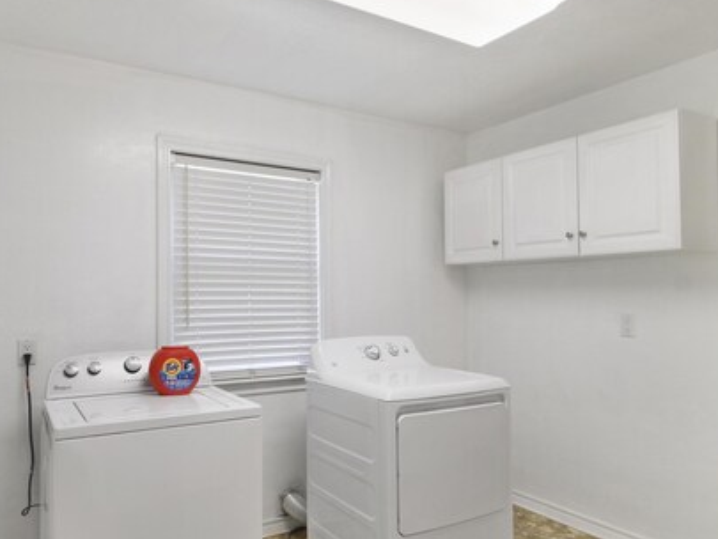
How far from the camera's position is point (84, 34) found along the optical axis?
220 centimetres

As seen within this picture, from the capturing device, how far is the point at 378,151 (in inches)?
135

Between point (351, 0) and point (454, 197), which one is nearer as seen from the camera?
point (351, 0)

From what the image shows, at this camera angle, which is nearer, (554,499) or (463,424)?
(463,424)

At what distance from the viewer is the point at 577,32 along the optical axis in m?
2.43

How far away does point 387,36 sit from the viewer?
2.37m

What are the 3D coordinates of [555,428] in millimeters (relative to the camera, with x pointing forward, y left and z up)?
(3292, -1093, -896)

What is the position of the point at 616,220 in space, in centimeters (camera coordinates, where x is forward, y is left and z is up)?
(268, -115, 22)

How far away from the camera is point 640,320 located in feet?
9.63

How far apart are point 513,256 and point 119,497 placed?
2.32m

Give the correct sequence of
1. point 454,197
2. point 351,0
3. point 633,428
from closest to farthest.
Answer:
point 351,0
point 633,428
point 454,197

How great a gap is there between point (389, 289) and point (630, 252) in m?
1.31

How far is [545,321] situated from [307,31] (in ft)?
6.96

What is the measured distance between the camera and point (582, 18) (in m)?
2.30

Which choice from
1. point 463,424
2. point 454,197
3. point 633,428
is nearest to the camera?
point 463,424

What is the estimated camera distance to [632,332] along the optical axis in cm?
297

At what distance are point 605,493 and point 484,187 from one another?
1.74m

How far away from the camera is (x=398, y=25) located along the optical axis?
227cm

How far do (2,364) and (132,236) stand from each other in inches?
30.8

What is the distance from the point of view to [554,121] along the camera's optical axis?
11.0 feet

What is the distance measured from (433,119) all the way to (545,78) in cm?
78

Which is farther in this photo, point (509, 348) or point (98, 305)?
point (509, 348)

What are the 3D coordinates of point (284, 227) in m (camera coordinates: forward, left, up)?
(3.02, 0.42, 0.23)
